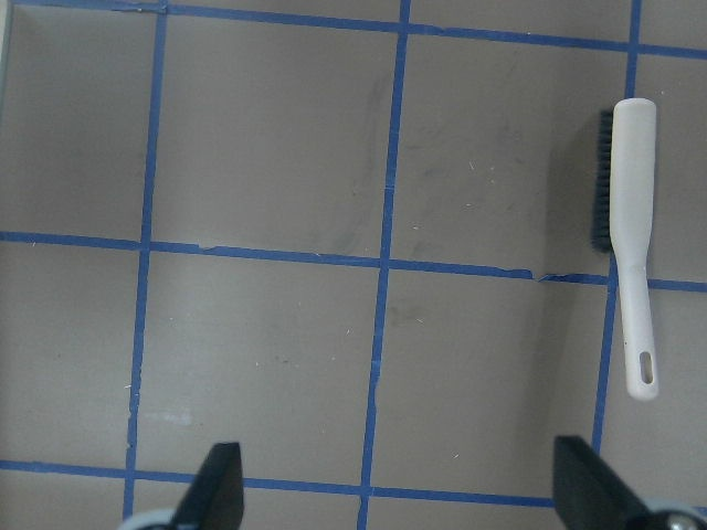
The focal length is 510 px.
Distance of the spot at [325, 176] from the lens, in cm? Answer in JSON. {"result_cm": 51.8}
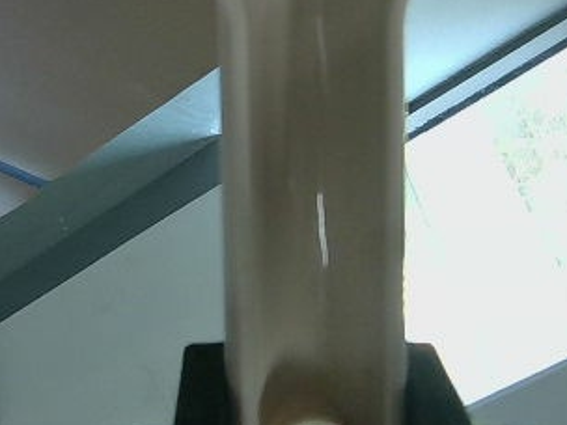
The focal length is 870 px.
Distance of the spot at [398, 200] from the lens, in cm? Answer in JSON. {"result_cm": 14.4}
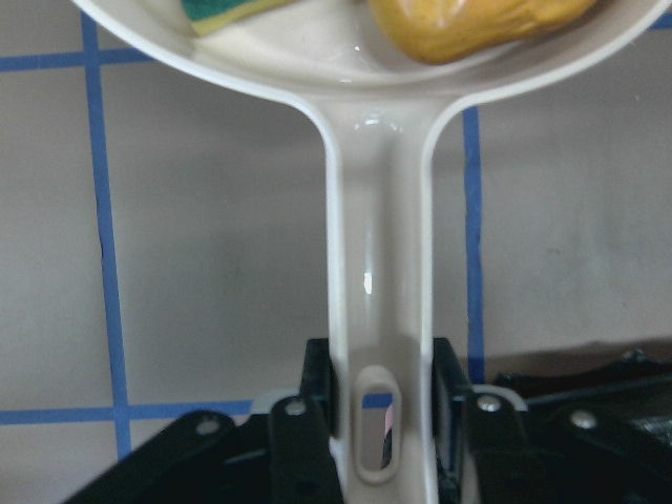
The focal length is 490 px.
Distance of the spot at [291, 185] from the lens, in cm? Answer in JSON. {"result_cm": 36.2}
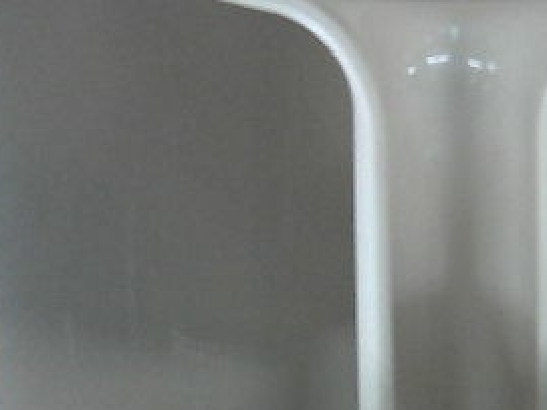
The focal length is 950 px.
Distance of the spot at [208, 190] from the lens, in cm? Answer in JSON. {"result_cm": 22.4}
